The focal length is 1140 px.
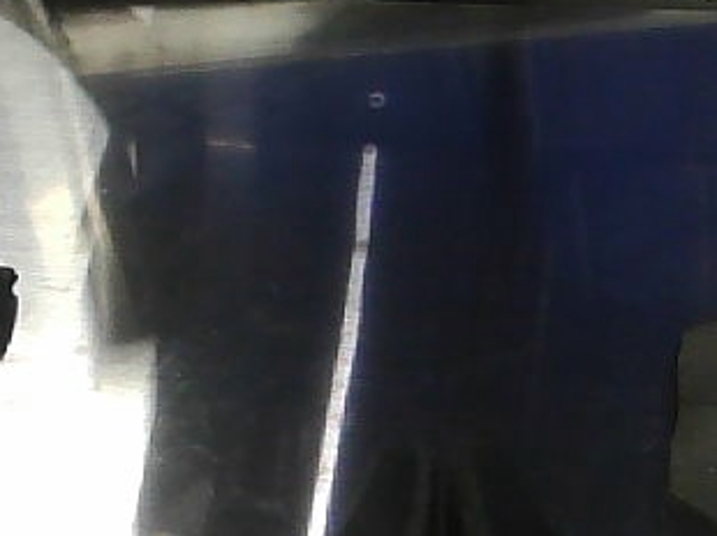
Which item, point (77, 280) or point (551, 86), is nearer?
point (77, 280)

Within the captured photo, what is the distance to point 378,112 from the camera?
616mm

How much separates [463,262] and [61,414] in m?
0.180

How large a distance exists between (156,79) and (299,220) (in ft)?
0.565

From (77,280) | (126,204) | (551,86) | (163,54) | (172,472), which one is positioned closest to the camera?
(172,472)

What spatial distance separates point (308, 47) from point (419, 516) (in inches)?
23.63

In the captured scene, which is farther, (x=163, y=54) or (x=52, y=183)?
(x=163, y=54)

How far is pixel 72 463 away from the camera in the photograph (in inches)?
17.20

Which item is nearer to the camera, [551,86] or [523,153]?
[523,153]

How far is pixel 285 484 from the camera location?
419mm

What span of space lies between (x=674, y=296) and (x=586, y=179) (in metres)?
0.095

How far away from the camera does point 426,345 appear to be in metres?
0.469

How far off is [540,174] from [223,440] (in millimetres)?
215

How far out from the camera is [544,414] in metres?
0.432

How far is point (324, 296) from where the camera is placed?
49.8 cm

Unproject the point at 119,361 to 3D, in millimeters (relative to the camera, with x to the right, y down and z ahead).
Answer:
(-98, 38, 479)

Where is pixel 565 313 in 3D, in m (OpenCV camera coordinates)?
(0.087, 0.019, 0.476)

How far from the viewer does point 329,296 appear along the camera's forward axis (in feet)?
1.634

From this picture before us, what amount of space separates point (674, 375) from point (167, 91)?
345mm

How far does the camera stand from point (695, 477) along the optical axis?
15.13 inches

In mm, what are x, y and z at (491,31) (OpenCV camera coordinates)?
(79, -142, 676)

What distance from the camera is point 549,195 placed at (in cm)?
54.2

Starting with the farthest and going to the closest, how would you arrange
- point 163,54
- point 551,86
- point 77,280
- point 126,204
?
1. point 163,54
2. point 551,86
3. point 126,204
4. point 77,280
